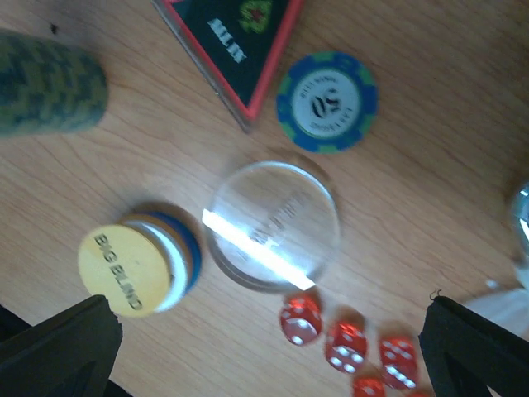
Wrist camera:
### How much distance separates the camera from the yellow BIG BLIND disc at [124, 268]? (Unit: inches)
5.9

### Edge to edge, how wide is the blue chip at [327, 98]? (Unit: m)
0.040

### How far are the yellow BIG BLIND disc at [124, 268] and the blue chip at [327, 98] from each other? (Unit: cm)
11.8

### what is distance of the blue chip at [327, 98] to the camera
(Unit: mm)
130

